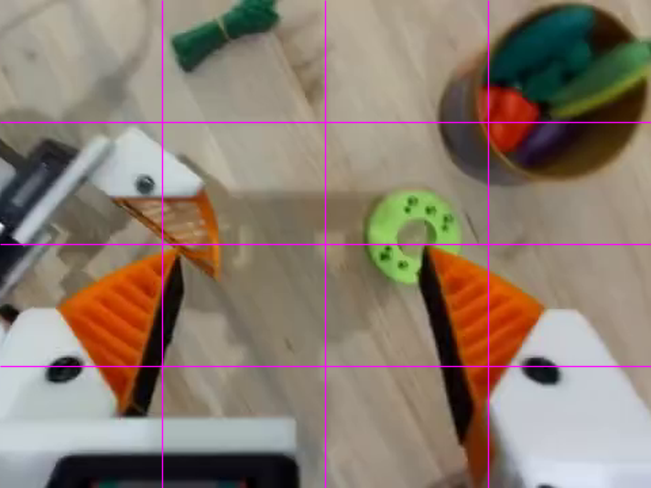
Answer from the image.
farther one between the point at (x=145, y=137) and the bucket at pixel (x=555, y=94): The bucket at pixel (x=555, y=94)
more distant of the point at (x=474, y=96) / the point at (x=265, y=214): The point at (x=265, y=214)
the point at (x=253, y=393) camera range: 47.6 cm
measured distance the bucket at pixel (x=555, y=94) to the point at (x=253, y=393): 37.4 cm
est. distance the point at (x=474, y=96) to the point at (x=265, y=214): 20.3 cm
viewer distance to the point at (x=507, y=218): 49.7 cm
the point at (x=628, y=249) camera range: 52.0 cm
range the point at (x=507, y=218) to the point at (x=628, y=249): 13.1 cm
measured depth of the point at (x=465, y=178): 48.6 cm
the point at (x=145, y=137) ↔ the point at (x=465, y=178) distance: 31.9 cm
